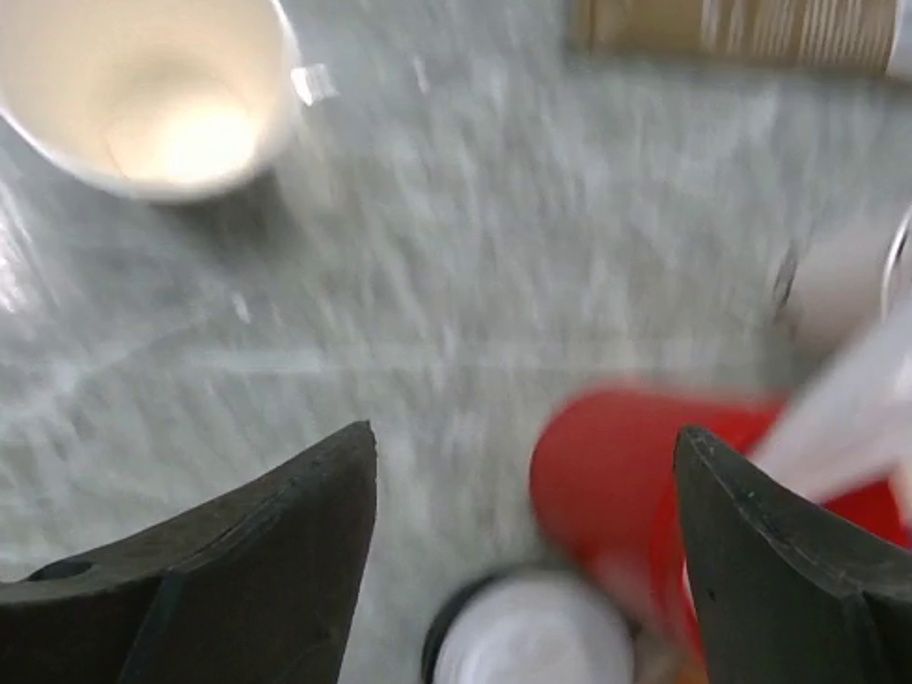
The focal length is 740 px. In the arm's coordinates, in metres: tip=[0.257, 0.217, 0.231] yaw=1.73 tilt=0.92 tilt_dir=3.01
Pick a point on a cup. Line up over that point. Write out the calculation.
Cup: pixel (124, 38)
Where the gripper would land: (385, 383)
Gap right in the image ≈ -0.106 m
Gap up in the image ≈ 0.135 m
Image right, in the arm's axes = (cos(yaw), sin(yaw)) = (cos(1.73), sin(1.73)) = (-0.159, 0.987)
Image up, in the arm's axes = (-sin(yaw), cos(yaw)) = (-0.987, -0.159)
Move = gap right × image right + gap up × image up = -0.106 × (-0.159, 0.987) + 0.135 × (-0.987, -0.159) = (-0.116, -0.126) m
Target = tip + move = (0.257, 0.217) + (-0.116, -0.126) = (0.141, 0.091) m
Distance to move = √((-0.116)² + (-0.126)²) = 0.171 m
Lined up before the move (within 0.02 m)? 0.171 ≥ 0.02, so no
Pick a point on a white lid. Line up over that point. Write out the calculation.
White lid: pixel (534, 660)
Where the gripper would land: (385, 383)
Gap right in the image ≈ 0.064 m
Gap up in the image ≈ -0.131 m
Image right, in the arm's axes = (cos(yaw), sin(yaw)) = (cos(1.73), sin(1.73)) = (-0.159, 0.987)
Image up, in the arm's axes = (-sin(yaw), cos(yaw)) = (-0.987, -0.159)
Move = gap right × image right + gap up × image up = 0.064 × (-0.159, 0.987) + (-0.131) × (-0.987, -0.159) = (0.119, 0.084) m
Target = tip + move = (0.257, 0.217) + (0.119, 0.084) = (0.376, 0.301) m
Distance to move = √(0.119² + 0.084²) = 0.146 m
Lined up before the move (within 0.02 m)? 0.146 ≥ 0.02, so no
